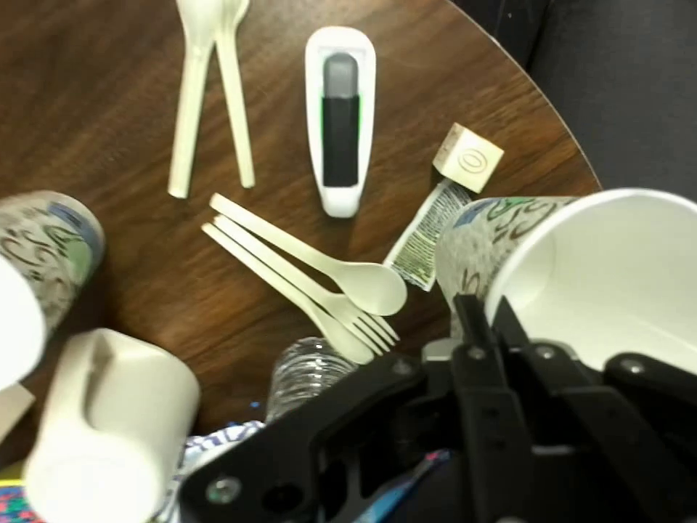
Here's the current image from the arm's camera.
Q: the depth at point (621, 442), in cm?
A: 9 cm or so.
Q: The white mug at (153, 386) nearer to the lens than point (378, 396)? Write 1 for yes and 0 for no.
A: 0
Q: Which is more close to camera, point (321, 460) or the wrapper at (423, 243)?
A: Closer: point (321, 460)
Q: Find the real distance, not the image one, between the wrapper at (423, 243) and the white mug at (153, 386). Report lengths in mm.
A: roughly 205 mm
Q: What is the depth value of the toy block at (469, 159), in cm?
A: The depth is 32 cm.
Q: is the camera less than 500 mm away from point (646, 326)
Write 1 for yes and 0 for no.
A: 1
